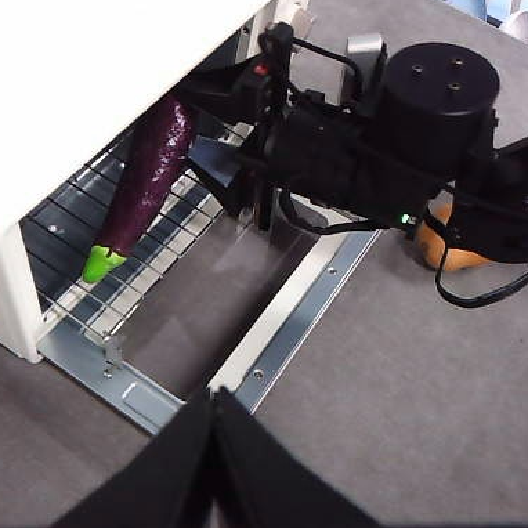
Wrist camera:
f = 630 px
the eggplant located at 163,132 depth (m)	0.464
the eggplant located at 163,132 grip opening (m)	0.037
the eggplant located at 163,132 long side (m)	0.132
